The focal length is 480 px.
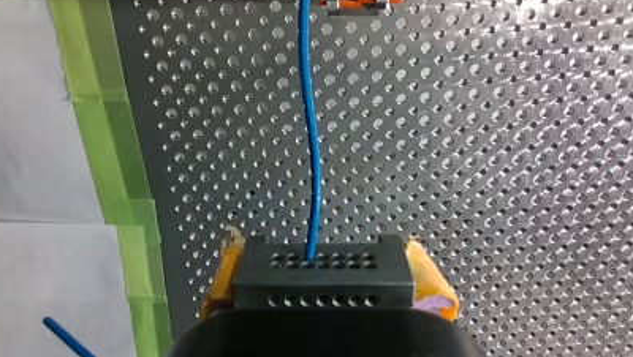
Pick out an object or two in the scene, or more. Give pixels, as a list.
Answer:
- black connector (323, 264)

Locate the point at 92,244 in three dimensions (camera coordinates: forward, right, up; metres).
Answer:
(0.467, -0.220, -0.065)

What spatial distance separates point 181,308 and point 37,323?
0.165 m

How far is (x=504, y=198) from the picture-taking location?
1.435 feet

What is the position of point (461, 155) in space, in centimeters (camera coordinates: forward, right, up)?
(42.4, 12.8, 2.0)

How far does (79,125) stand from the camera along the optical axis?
0.425m

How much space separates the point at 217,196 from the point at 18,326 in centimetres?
28.3

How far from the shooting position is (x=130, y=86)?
41.1cm

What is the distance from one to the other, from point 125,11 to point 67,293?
292 mm

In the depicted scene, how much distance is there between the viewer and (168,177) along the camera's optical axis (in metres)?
0.439

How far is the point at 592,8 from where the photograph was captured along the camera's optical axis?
1.247ft

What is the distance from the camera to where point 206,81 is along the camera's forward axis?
1.339ft

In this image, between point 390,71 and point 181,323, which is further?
point 181,323

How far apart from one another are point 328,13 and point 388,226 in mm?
198

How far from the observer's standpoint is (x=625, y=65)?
39.4 cm

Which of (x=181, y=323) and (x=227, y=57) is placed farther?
(x=181, y=323)

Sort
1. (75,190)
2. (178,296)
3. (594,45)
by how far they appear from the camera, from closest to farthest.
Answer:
(594,45) < (75,190) < (178,296)

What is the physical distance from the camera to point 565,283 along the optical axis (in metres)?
0.466
